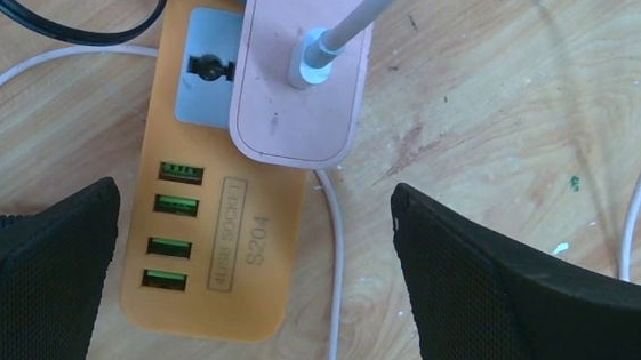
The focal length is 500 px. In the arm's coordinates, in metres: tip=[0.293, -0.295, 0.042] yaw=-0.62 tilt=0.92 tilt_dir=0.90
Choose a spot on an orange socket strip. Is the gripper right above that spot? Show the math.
Orange socket strip: pixel (210, 253)
Spot straight below the gripper: (252, 187)
Offset right in the picture ≈ -0.012 m
Offset up in the picture ≈ -0.018 m
Picture right, in the arm's axes = (cos(yaw), sin(yaw)) = (cos(-0.62), sin(-0.62)) = (0.814, -0.581)
Picture up, in the arm's axes = (-sin(yaw), cos(yaw)) = (0.581, 0.814)
Move = offset right · picture right + offset up · picture up = -0.012 · (0.814, -0.581) + (-0.018) · (0.581, 0.814) = (-0.020, -0.008) m
Target = tip + move = (0.293, -0.295) + (-0.020, -0.008) = (0.273, -0.303) m
Distance to move = √((-0.020)² + (-0.008)²) = 0.022 m
Lined up (within 0.02 m)? 0.022 ≥ 0.02, so no
